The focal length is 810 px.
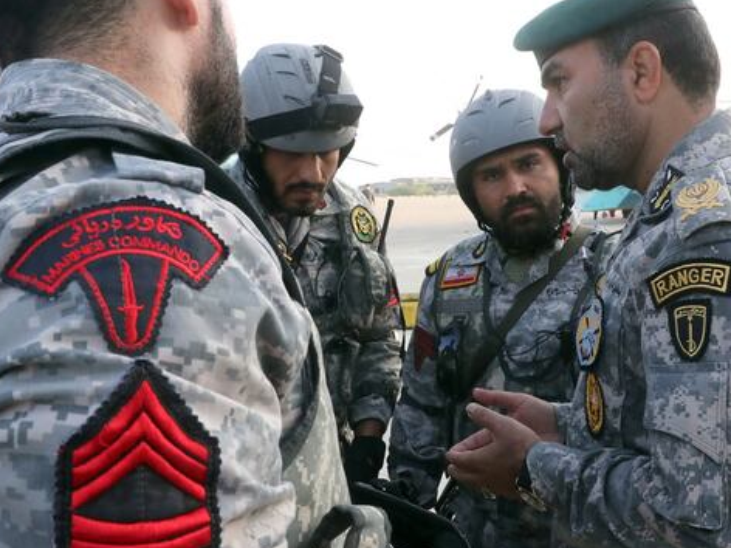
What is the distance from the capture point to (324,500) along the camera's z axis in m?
1.08

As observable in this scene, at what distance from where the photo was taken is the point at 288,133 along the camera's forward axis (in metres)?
3.47

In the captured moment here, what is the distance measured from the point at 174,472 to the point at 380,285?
2937 millimetres

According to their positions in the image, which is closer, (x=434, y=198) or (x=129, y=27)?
(x=129, y=27)

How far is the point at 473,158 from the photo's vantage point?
3146 mm

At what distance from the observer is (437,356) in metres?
3.03

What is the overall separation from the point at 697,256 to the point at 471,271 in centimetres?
153

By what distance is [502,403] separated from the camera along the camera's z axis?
2238mm

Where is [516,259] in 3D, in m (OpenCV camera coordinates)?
(0.58, -0.06, 3.10)

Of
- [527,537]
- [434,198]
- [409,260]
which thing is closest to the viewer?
[527,537]

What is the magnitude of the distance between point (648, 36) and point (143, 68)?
1324 mm

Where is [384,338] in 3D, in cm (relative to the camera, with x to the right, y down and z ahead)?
(9, 29, 374)

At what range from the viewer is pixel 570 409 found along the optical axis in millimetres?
2032

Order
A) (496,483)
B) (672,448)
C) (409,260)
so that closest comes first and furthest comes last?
(672,448)
(496,483)
(409,260)

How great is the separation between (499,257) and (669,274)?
1.50 metres

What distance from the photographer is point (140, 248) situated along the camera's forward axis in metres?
0.79

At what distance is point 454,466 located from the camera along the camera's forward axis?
6.97ft

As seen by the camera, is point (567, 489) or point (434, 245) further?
point (434, 245)

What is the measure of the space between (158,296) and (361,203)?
315 cm

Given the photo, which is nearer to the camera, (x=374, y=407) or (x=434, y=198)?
(x=374, y=407)

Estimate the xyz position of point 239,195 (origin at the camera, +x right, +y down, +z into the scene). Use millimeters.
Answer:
(-152, -95, 1003)

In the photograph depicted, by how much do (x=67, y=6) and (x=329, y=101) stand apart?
245cm

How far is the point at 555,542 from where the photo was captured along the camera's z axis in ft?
6.99
